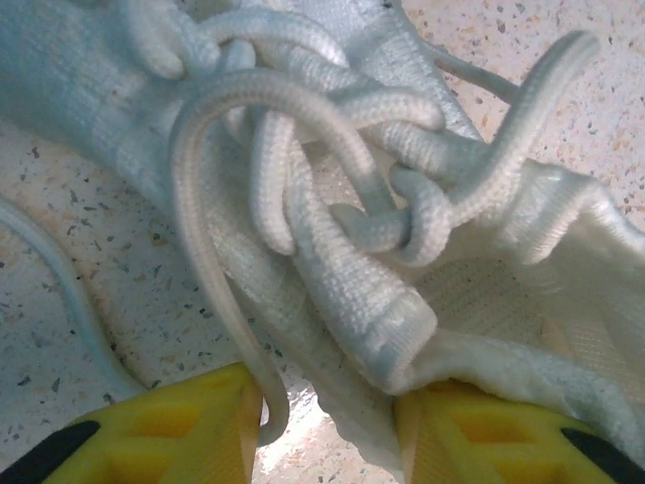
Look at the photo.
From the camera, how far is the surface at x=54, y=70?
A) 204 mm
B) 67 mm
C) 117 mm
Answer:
B)
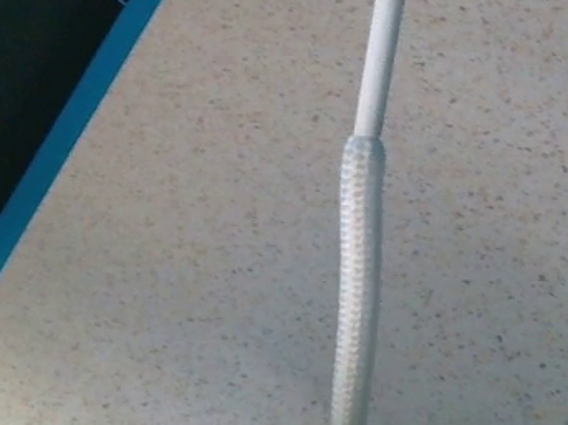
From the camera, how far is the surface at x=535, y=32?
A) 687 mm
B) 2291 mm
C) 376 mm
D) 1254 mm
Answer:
C)
